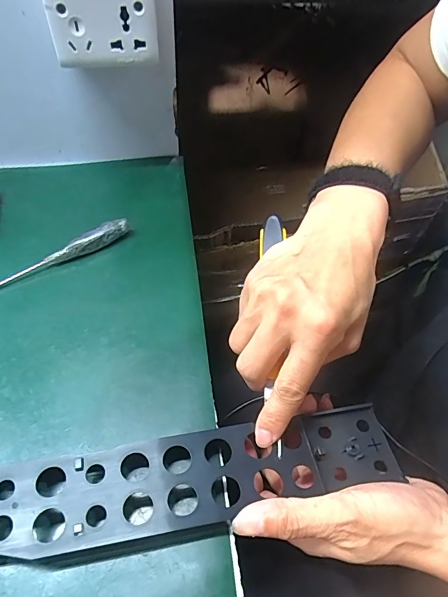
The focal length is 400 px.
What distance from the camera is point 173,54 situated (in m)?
0.401

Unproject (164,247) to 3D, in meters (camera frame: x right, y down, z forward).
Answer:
(-0.061, -0.049, 0.401)

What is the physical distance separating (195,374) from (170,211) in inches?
7.80

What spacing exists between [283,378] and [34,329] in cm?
21.0

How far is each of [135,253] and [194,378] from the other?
150 mm

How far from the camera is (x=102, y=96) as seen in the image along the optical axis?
437 mm

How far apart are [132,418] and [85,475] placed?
53 millimetres

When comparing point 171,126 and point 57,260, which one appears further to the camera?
point 171,126

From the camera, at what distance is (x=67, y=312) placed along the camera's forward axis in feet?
1.115

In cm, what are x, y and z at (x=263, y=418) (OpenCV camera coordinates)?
(2.5, 7.8, 25.5)

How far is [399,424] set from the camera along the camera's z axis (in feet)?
1.244

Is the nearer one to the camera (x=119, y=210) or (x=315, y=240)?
(x=315, y=240)

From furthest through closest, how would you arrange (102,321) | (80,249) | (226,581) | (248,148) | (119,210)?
(248,148) > (119,210) > (80,249) > (102,321) > (226,581)

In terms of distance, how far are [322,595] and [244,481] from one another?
0.603 ft

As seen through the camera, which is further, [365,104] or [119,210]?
[119,210]

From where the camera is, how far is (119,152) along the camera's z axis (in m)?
0.474

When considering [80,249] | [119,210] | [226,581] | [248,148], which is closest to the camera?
[226,581]

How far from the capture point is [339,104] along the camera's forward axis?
3.446 ft

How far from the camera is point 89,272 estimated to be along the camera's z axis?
0.375 m

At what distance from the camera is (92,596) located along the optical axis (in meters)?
0.215

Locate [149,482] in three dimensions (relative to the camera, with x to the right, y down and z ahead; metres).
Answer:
(-0.047, 0.114, 0.241)

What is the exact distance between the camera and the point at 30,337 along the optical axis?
12.62 inches

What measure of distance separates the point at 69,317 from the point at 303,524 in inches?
9.39
